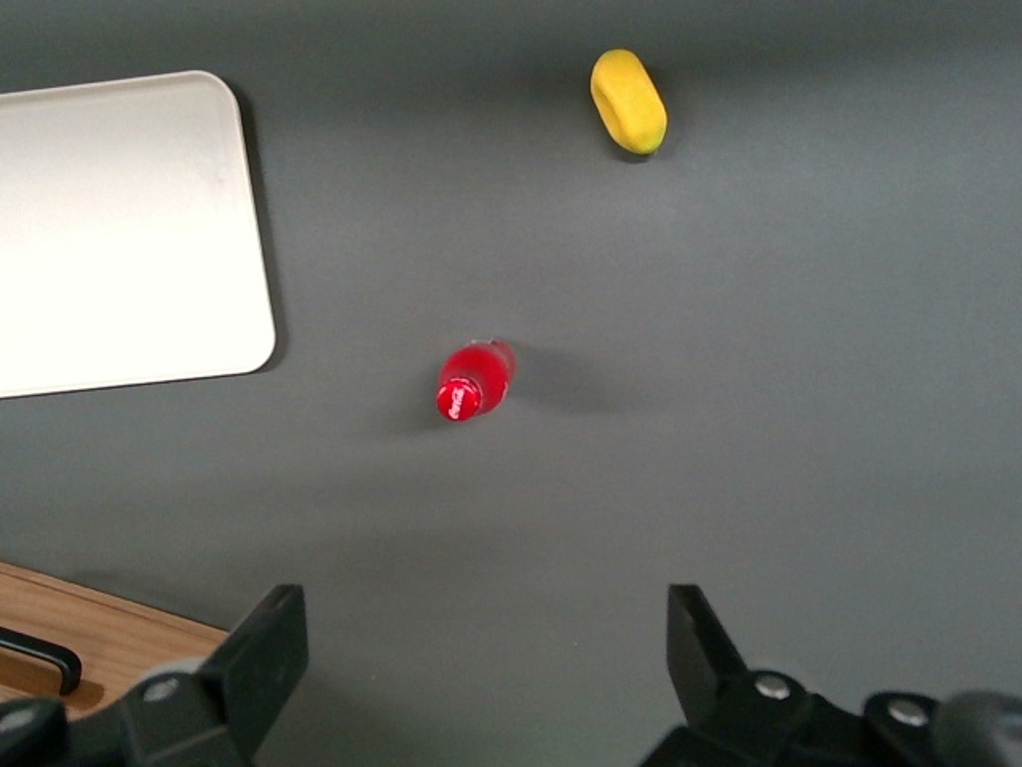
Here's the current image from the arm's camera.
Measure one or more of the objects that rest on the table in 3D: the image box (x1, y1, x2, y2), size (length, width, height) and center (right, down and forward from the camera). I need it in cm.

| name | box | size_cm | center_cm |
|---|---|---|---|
| red bottle | [436, 340, 516, 422] | [5.3, 4.3, 15.3] | [-2.6, -0.7, 50.3] |
| yellow mango | [591, 50, 667, 155] | [8.5, 4.4, 5.3] | [9.7, -23.0, 51.2] |

